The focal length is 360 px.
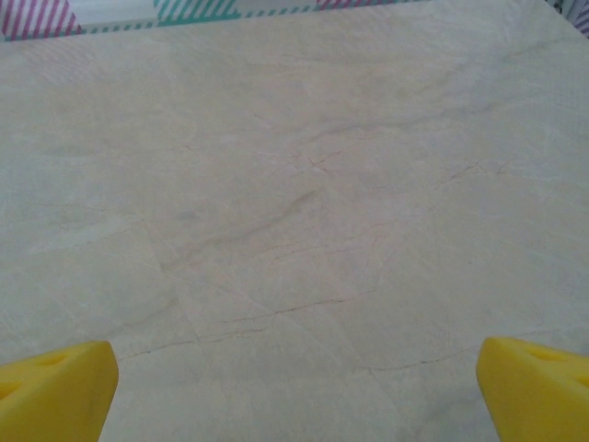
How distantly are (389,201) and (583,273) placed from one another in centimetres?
9.8

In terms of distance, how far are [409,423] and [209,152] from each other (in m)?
0.19

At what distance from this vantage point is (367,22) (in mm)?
341

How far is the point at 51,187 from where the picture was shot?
23.4cm

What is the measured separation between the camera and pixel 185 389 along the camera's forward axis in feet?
0.50

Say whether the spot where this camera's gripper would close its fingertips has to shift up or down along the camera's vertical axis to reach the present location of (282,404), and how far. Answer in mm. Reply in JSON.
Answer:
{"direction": "down", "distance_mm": 39}

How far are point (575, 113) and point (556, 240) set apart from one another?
115 millimetres

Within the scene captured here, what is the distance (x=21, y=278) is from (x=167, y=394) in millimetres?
110

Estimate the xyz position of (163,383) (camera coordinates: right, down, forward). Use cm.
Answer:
(-5.5, 6.9, 15.5)

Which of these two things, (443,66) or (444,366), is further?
(443,66)

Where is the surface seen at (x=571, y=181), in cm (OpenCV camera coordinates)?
(16.2, -2.3, 20.6)

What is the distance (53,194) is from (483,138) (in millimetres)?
279

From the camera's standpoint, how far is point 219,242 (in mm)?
198

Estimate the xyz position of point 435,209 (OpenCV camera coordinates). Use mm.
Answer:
(81, -7, 201)

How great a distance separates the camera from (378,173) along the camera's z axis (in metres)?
0.22

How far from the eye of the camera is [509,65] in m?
0.28

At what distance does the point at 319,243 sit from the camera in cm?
19.3

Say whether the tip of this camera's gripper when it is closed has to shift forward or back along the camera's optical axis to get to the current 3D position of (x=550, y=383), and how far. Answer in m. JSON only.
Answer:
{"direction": "back", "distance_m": 0.024}

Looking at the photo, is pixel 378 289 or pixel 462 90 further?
pixel 462 90

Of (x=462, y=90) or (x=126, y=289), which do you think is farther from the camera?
(x=462, y=90)

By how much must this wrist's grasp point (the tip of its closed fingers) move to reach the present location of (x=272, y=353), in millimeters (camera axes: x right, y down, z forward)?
(-9, 23, 67)

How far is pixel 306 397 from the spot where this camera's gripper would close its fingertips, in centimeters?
6.6

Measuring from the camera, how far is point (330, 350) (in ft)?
0.52

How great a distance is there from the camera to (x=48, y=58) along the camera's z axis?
344 mm

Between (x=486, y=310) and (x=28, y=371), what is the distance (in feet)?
0.56

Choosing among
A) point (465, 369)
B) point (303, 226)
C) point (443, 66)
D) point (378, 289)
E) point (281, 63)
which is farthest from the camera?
point (281, 63)

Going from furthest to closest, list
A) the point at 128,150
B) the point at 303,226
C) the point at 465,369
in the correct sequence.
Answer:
the point at 128,150 → the point at 303,226 → the point at 465,369
